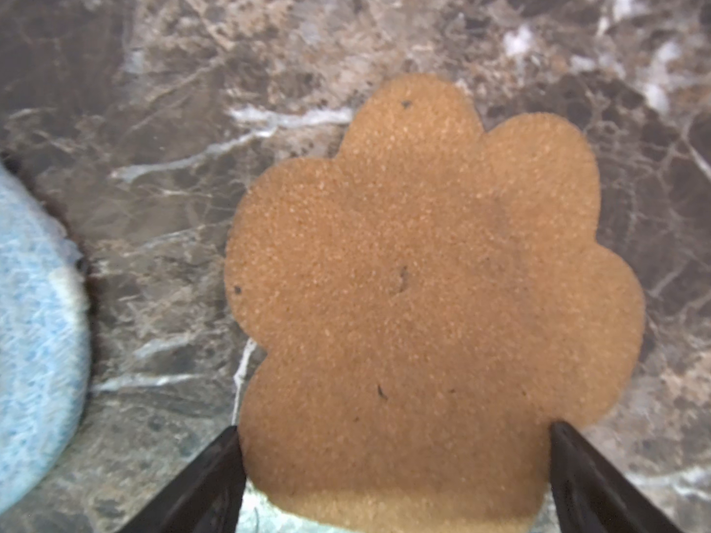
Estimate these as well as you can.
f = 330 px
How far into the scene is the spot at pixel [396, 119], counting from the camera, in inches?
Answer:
3.5 inches
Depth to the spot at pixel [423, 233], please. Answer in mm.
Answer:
89 millimeters
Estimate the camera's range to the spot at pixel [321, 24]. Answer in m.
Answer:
0.093 meters
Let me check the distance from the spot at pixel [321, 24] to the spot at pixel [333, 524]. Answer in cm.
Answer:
13.3 centimeters
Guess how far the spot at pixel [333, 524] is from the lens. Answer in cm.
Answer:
9.7 centimeters
